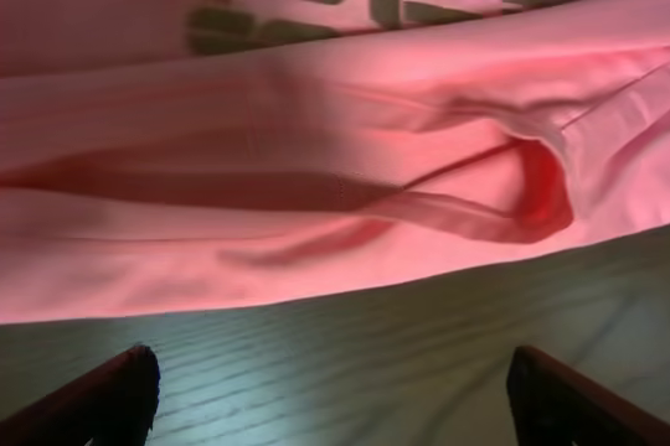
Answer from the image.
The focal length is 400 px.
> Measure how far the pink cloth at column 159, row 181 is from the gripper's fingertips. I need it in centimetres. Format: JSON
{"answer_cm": 9.5}
